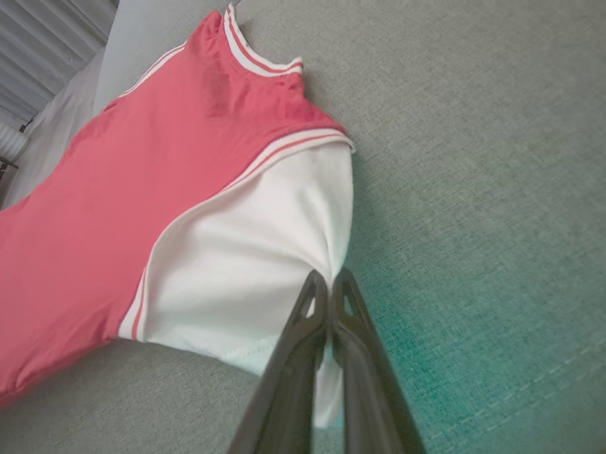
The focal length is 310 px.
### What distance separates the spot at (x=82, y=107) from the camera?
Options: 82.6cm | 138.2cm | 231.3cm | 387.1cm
231.3cm

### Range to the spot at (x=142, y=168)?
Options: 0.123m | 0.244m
0.244m

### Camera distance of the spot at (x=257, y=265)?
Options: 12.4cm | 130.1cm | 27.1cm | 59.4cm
12.4cm

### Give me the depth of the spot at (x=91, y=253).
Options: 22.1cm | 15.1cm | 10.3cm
22.1cm

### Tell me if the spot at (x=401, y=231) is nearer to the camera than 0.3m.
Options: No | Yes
Yes

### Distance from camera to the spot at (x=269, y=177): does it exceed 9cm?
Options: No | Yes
Yes

